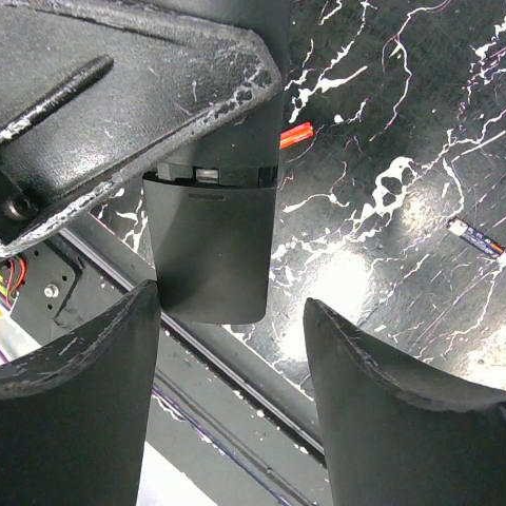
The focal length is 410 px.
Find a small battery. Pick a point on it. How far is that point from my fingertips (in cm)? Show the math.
Where the fingertips would meet: at (230, 311), depth ≈ 14.9 cm
Small battery: at (456, 226), depth ≈ 28.4 cm
Ahead = object depth - fingertip depth = 28.4 - 14.9 = 13.5 cm
Right of the fingertips ≈ 15.5 cm
Down from the fingertips ≈ -4.1 cm
Straight-line distance = √(ahead² + right² + down²) = √(13.5² + 15.5² + (-4.1)²) = 21.0 cm
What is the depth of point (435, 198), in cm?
29.2
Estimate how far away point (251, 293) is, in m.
0.14
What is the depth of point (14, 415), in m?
0.05
